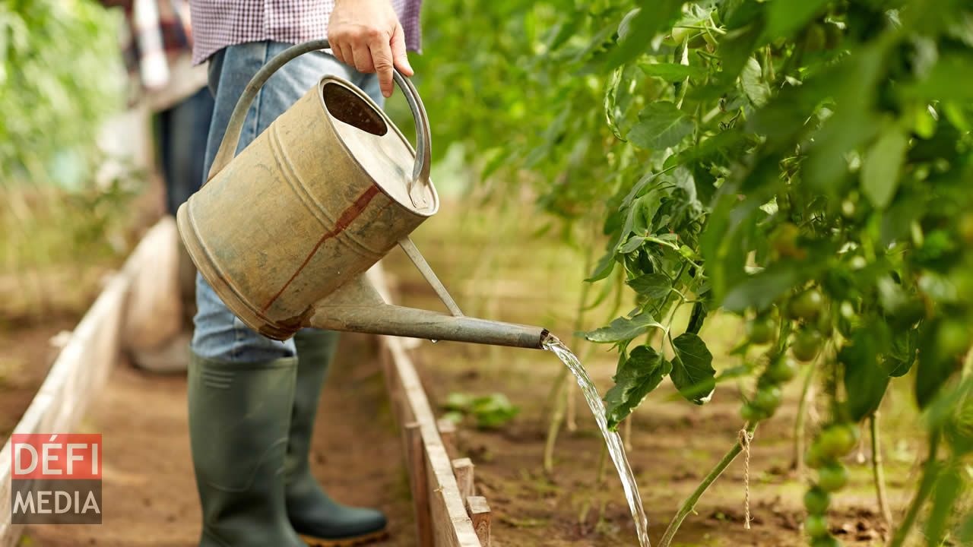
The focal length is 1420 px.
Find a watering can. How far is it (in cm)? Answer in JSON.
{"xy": [323, 218], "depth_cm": 207.2}
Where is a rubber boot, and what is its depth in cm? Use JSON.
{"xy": [242, 450], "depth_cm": 236.1}
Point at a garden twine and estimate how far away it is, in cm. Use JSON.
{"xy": [746, 474], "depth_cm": 203.1}
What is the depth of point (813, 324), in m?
1.71
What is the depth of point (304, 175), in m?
2.08
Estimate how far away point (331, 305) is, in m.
2.15
